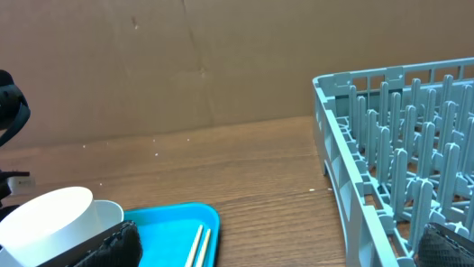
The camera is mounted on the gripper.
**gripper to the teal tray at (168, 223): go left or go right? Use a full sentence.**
To reach the teal tray, the hand has to go left.

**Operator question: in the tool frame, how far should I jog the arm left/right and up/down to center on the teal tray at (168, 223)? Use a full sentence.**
In the gripper's frame, pointing the fingers straight at the teal tray at (168, 223) calls for a shift of 144 millimeters left and 194 millimeters down.

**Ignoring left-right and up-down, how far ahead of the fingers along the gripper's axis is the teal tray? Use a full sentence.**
Ignoring sideways offset, the teal tray is ahead of the fingertips along the gripper's pointing direction by 220 millimeters.

